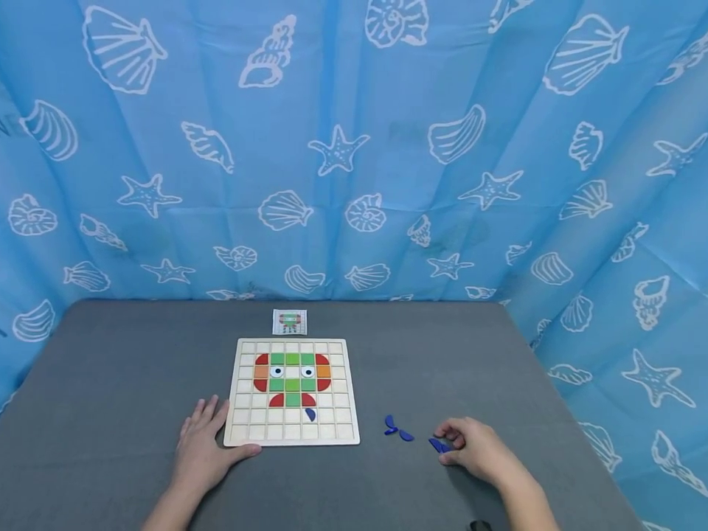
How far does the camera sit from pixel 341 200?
0.63 metres

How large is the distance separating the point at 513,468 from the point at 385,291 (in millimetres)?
446

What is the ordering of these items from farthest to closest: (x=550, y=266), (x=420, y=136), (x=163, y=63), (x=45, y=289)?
(x=550, y=266) → (x=45, y=289) → (x=420, y=136) → (x=163, y=63)

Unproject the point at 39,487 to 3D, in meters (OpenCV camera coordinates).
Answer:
(-0.469, 0.369, 0.471)

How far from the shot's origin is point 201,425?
53.9 centimetres

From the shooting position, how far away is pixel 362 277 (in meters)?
0.76

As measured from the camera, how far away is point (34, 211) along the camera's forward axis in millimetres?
561

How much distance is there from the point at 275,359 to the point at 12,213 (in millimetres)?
551

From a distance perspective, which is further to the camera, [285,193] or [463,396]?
[463,396]

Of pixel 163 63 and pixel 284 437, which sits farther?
pixel 284 437

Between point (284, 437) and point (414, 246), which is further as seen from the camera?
point (414, 246)

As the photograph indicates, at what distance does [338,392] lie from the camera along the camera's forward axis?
0.65 meters

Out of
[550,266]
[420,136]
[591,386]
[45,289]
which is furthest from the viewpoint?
[550,266]

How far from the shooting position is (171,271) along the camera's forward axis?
0.70 metres

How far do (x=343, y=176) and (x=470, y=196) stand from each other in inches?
9.27

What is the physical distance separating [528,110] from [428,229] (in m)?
0.25

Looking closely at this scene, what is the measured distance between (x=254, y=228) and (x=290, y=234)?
0.230ft

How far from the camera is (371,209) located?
643 mm

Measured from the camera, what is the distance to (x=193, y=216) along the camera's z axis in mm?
608

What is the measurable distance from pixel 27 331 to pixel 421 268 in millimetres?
797

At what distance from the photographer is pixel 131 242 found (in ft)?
2.09

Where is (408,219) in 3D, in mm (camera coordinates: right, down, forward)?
(98, -93, 658)

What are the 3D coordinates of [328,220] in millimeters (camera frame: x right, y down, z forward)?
(-49, -93, 653)
